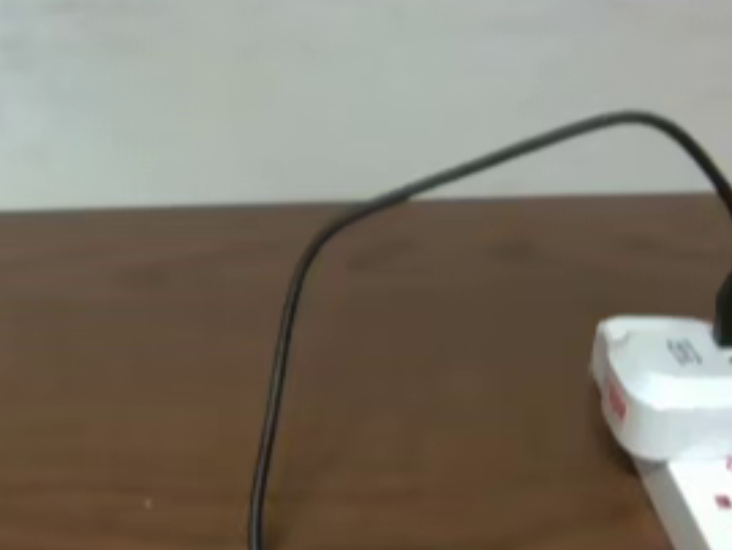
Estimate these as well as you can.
Comparing the surface at 624,322 with the surface at 518,14, the object at greater depth is the surface at 518,14.
Measured from the camera, the surface at 23,240 is 56.5 centimetres away.
From the camera's viewpoint, the closer of the surface at 243,53 and the surface at 224,292 is the surface at 224,292.
The image puts the surface at 578,371 at a depth of 42.4 centimetres.
The image puts the surface at 657,507 at a depth of 34.2 centimetres.
